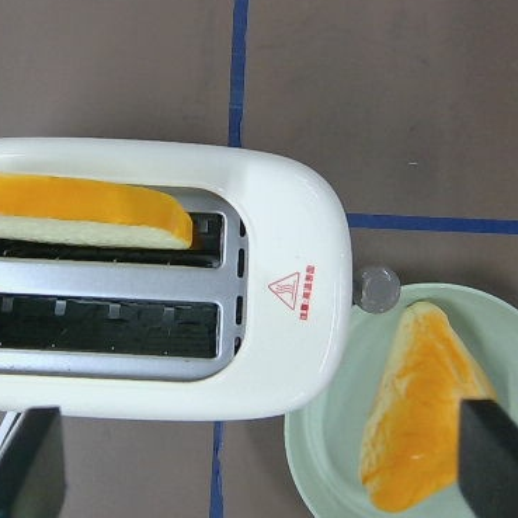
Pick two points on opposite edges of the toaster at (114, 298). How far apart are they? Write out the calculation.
Actual size ≈ 12.7 cm
Opposite edges: (109, 416), (122, 141)
Size in the image = √((122 - 109)² + (416 - 141)²) = 275 px
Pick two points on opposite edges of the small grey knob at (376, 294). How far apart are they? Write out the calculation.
Actual size ≈ 2.3 cm
Opposite edges: (376, 266), (376, 312)
Size in the image = 312 - 266 = 46 px
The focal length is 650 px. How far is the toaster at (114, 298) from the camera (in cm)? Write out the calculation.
Distance = focal length × actual size / size in the image = 650 × 12.7 / 275 = 30.0 cm
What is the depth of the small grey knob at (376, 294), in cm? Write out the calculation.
Distance = focal length × actual size / size in the image = 650 × 2.3 / 46 = 32.5 cm
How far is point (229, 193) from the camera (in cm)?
30.1
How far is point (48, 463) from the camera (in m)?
0.133
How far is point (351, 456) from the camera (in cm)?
46.9
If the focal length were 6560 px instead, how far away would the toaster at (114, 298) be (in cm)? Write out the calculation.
Distance = focal length × actual size / size in the image = 6560 × 12.7 / 275 = 303.0 cm
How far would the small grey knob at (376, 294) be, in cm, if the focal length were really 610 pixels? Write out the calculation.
Distance = focal length × actual size / size in the image = 610 × 2.3 / 46 = 30.5 cm
